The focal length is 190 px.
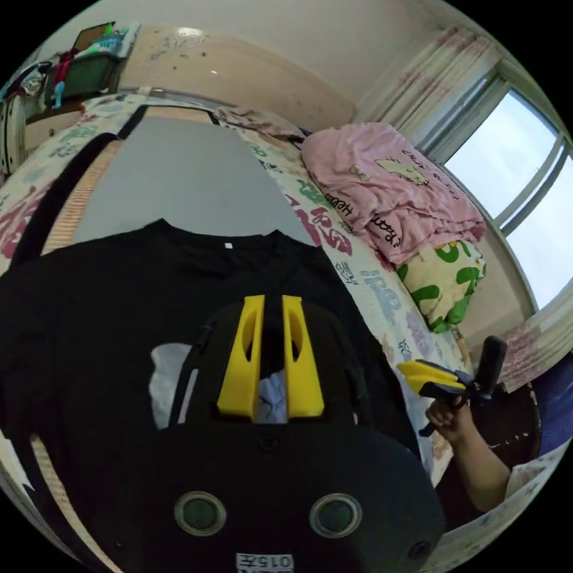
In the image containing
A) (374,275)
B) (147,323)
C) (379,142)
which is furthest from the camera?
(379,142)

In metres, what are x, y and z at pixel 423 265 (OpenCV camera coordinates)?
(0.602, -0.097, 0.721)

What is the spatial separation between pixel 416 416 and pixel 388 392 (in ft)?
0.55

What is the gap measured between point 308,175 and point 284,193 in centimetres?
41.9

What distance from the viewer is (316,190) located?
83.1 centimetres

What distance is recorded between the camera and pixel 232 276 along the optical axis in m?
0.31

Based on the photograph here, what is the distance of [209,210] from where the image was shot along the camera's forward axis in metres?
0.39

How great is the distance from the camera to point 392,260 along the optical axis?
75.1 centimetres

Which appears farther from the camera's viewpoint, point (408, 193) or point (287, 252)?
point (408, 193)

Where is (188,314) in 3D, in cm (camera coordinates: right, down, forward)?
(-13.6, 3.9, 24.2)

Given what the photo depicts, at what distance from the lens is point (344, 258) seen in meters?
0.58

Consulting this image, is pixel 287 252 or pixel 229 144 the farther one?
pixel 229 144

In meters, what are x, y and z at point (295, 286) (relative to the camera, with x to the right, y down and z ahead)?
(0.019, 0.000, 0.375)

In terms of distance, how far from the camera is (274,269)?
372 mm

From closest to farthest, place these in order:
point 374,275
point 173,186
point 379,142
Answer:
point 173,186, point 374,275, point 379,142

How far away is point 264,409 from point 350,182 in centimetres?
90.1

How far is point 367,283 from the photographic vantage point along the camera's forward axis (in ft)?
1.87

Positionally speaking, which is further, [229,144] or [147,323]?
[229,144]

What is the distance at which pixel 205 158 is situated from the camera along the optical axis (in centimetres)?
52.4

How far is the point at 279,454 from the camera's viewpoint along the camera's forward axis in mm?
42

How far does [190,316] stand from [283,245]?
0.26 m

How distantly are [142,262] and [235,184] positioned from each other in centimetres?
38.0

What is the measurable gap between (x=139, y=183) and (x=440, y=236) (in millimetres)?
1145
